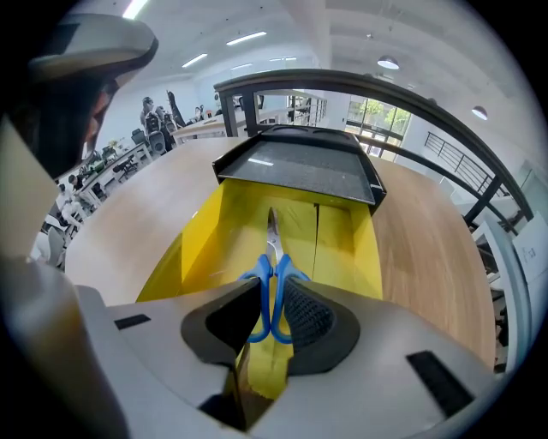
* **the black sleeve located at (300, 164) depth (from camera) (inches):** 6.9
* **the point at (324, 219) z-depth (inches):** 7.2
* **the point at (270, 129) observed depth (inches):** 10.2
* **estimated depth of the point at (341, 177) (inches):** 6.1
